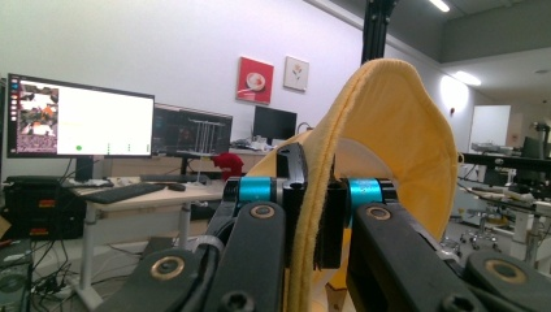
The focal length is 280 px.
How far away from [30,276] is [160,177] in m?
0.78

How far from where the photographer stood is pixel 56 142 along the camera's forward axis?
1338mm

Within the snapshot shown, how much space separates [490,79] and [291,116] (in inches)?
199.69

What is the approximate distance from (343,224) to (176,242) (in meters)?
2.54

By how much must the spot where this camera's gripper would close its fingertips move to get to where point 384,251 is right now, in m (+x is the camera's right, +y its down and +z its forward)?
(0.014, 0.013, -0.053)

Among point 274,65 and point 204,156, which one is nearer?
point 204,156

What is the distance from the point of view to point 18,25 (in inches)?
88.99

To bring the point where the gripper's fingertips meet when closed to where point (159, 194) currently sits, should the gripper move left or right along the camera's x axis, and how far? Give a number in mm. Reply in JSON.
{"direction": "left", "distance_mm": 604}

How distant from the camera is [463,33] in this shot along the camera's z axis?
5730mm

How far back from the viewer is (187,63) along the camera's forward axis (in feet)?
10.07

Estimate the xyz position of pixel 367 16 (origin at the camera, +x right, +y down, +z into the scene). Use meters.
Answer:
(0.451, -0.689, 1.386)

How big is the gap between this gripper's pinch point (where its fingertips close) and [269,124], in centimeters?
344.8

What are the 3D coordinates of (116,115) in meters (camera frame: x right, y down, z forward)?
(-0.851, -0.218, 1.499)

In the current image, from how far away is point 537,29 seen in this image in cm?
494.8

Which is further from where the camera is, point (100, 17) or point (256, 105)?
point (256, 105)

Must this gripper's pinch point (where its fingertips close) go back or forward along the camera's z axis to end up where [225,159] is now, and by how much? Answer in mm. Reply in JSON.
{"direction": "forward", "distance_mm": 1604}

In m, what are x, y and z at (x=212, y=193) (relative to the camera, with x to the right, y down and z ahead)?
(-0.357, 0.210, 1.597)

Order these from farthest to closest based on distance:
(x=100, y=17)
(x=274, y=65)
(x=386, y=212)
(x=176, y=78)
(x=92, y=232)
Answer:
(x=274, y=65)
(x=176, y=78)
(x=100, y=17)
(x=92, y=232)
(x=386, y=212)

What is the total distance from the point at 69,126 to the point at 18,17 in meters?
1.69

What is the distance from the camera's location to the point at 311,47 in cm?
406.4

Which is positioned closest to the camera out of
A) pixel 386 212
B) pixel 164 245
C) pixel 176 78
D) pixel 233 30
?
pixel 386 212

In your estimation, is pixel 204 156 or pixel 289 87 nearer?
pixel 204 156

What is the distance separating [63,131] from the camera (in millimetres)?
1351

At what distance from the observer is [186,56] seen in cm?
305.7

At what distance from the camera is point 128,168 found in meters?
2.30

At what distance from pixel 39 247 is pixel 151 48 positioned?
1.99m

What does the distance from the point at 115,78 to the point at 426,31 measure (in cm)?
571.2
